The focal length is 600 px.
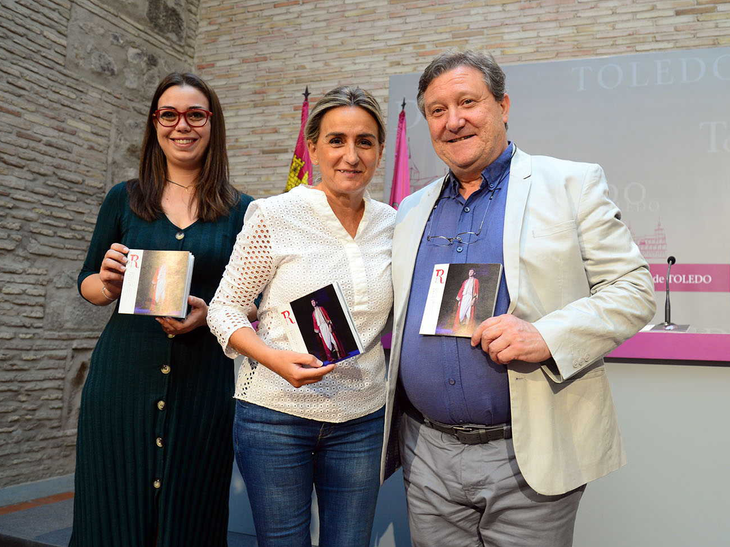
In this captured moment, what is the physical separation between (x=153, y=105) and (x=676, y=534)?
7.58 feet

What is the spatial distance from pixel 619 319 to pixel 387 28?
5638mm

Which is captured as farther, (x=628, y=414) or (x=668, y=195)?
(x=668, y=195)

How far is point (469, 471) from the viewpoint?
145 centimetres

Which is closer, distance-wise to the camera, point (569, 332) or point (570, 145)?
point (569, 332)

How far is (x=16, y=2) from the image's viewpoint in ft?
15.7

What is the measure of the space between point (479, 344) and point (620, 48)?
197 inches

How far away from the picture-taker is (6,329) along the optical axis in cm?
471

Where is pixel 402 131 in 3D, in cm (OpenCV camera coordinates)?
(36, -133, 558)

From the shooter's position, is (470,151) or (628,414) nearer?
(470,151)

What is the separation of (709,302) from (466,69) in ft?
13.4

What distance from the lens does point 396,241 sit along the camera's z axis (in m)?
1.70

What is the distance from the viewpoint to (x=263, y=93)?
6.80 metres

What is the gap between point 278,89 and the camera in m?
6.74

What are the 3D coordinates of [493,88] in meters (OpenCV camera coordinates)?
(0.35, -0.51, 1.63)

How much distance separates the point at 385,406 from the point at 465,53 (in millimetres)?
989

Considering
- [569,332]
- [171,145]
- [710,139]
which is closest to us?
[569,332]

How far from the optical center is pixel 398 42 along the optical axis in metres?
6.23

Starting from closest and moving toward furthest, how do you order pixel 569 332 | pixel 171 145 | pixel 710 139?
pixel 569 332, pixel 171 145, pixel 710 139

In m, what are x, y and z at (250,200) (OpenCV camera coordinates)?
(-0.41, -0.26, 2.18)

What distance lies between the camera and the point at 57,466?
5077 mm

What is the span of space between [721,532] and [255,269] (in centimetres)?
181

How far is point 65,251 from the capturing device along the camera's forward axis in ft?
16.9
